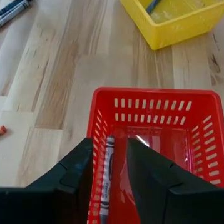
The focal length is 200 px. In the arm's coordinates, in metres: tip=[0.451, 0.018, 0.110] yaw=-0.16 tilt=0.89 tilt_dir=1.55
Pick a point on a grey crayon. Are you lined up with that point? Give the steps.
Grey crayon: at (106, 177)
Going straight down, the gripper lands at: (122, 187)
Error right in the image ≈ -0.015 m
Error up in the image ≈ 0.009 m
Image right, in the arm's axes = (cos(yaw), sin(yaw)) = (cos(-0.16), sin(-0.16)) = (0.987, -0.159)
Image up, in the arm's axes = (-sin(yaw), cos(yaw)) = (0.159, 0.987)
Move = error right × image right + error up × image up = -0.015 × (0.987, -0.159) + 0.009 × (0.159, 0.987) = (-0.013, 0.011) m
Goal = tip + move = (0.451, 0.018) + (-0.013, 0.011) = (0.438, 0.029) m
Distance to move = √((-0.013)² + 0.011²) = 0.017 m
Lined up (within 0.02 m)? 0.017 < 0.02, so yes
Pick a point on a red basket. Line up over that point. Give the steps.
Red basket: at (204, 155)
Going straight down, the gripper lands at: (122, 187)
Error right in the image ≈ 0.079 m
Error up in the image ≈ 0.021 m
Image right, in the arm's axes = (cos(yaw), sin(yaw)) = (cos(-0.16), sin(-0.16)) = (0.987, -0.159)
Image up, in the arm's axes = (-sin(yaw), cos(yaw)) = (0.159, 0.987)
Move = error right × image right + error up × image up = 0.079 × (0.987, -0.159) + 0.021 × (0.159, 0.987) = (0.081, 0.008) m
Goal = tip + move = (0.451, 0.018) + (0.081, 0.008) = (0.532, 0.026) m
Distance to move = √(0.081² + 0.008²) = 0.081 m
Lined up already (within 0.02 m)? 0.081 ≥ 0.02, so no
